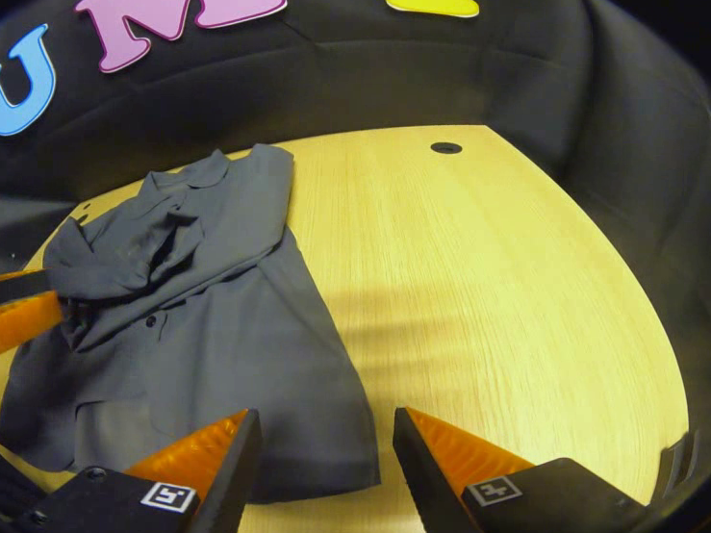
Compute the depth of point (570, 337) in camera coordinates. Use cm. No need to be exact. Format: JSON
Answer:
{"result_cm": 20}
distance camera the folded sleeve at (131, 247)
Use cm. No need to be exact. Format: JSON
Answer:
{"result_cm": 25}
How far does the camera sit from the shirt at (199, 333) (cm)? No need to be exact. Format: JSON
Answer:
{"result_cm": 24}
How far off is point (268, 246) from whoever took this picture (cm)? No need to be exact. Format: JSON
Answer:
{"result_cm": 31}
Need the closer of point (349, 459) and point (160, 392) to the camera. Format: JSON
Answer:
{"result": "point (349, 459)"}
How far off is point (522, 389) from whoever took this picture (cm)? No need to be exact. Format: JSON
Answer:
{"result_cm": 18}
